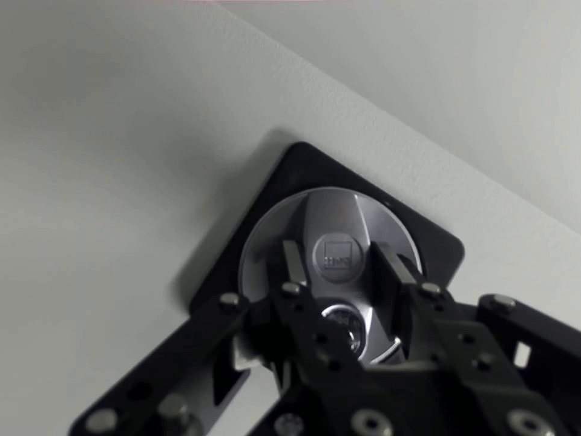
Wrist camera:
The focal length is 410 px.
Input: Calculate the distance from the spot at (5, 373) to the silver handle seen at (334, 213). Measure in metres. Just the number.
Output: 0.169
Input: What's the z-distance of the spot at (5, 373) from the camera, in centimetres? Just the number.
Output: 18.4
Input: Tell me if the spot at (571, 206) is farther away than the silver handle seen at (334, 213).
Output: yes
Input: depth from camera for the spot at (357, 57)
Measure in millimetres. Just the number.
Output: 215
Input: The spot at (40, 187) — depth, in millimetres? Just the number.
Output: 197
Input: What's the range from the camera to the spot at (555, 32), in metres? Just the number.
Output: 0.203
